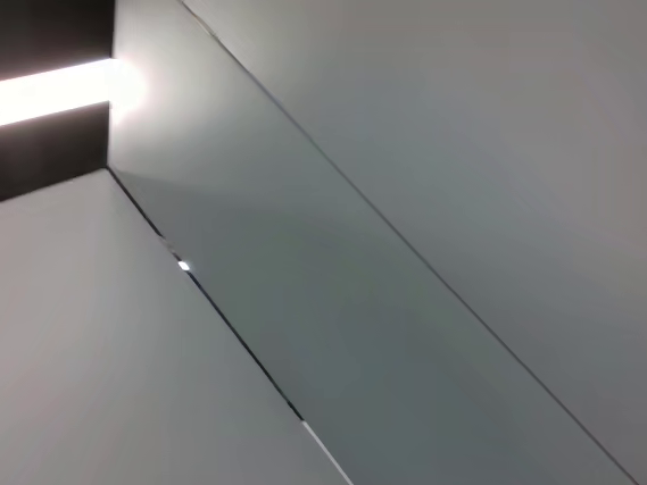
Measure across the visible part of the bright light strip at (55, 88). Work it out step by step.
True size ≈ 10.9 cm
Opposite edges: (51, 70), (60, 111)
Size in pixels = sqrt((60 - 51)^2 + (111 - 70)^2) = 42 px
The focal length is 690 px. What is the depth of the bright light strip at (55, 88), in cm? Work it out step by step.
Depth = focal length * true size / size in pixels = 690 * 10.9 / 42 = 179.1 cm
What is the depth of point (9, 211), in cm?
108.9
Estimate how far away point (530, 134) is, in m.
0.539
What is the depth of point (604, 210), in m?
0.518
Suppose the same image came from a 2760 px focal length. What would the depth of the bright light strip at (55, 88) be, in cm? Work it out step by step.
Depth = focal length * true size / size in pixels = 2760 * 10.9 / 42 = 716.3 cm
